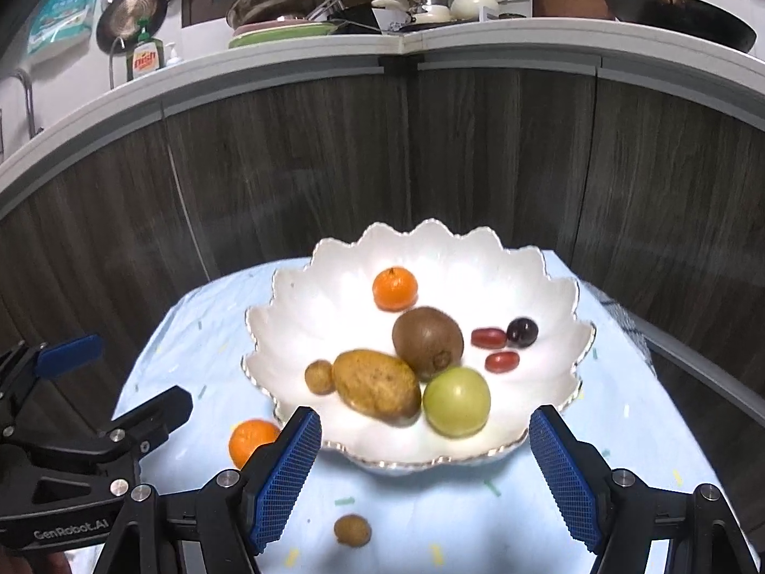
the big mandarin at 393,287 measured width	5 cm
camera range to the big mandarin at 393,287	33 cm
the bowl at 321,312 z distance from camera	33 cm
